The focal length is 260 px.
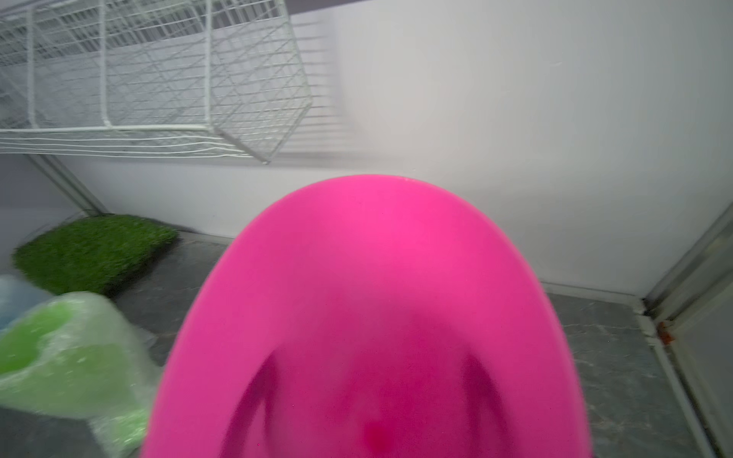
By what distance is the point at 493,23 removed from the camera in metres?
0.233

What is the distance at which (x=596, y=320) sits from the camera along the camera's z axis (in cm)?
34.2

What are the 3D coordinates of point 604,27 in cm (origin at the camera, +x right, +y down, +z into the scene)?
(19.7, -15.2, 21.3)

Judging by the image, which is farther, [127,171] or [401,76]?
[127,171]

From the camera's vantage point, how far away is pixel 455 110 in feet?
0.936

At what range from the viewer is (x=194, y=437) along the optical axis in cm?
5.8

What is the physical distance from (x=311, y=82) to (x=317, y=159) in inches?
3.90

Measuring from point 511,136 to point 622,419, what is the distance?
0.301 meters

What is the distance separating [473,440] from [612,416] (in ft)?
1.044

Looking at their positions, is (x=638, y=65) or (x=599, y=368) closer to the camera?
(x=638, y=65)

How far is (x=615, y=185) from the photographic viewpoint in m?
0.280

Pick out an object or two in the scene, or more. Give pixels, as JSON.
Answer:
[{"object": "bare pink wine glass", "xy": [368, 297]}]

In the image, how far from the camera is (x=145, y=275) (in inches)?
20.76

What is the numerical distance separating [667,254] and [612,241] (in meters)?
0.059

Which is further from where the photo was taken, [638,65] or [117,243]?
[117,243]

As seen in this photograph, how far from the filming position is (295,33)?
0.286 m

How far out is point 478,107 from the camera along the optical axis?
0.276m

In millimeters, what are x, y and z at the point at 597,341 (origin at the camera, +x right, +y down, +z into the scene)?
(290, 140, 324)
